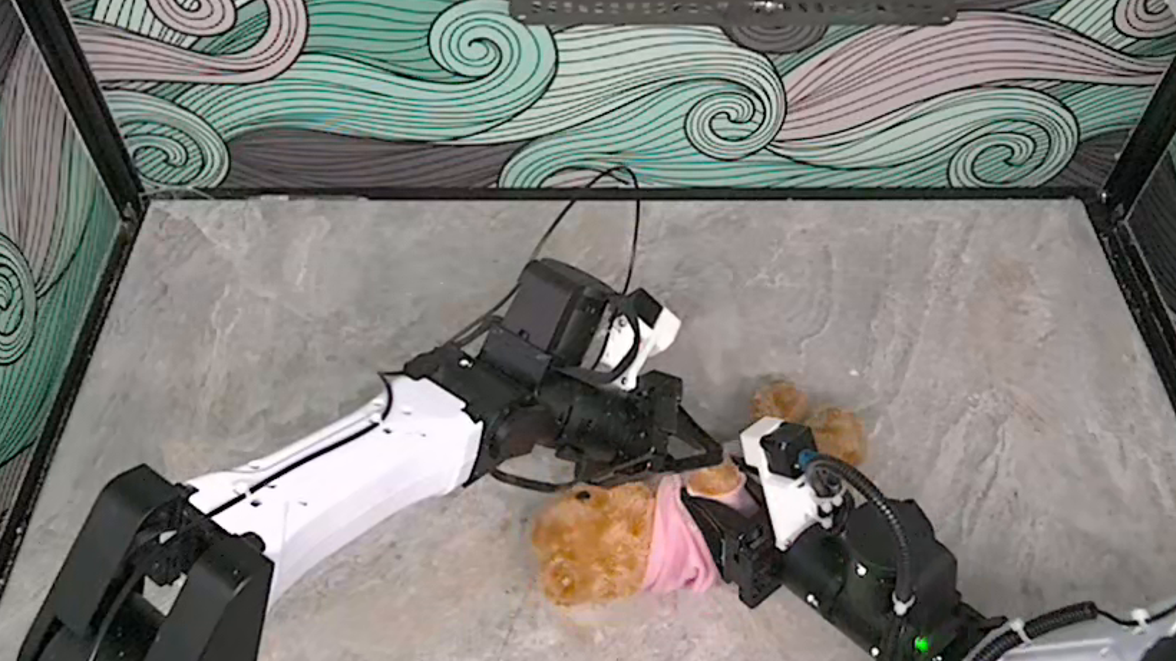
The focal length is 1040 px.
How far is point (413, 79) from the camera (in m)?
1.172
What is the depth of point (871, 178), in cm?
126.0
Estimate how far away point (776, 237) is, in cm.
119.5
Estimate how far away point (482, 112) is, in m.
1.174
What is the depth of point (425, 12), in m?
1.095
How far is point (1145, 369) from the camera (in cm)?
107.3
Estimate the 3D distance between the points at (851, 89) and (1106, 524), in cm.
52.1
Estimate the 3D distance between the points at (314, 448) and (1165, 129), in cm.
104.4
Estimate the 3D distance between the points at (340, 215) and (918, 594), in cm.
79.6
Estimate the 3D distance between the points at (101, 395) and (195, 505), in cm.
64.2
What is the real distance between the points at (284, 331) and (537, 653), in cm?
44.2
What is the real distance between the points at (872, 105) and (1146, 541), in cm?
52.9
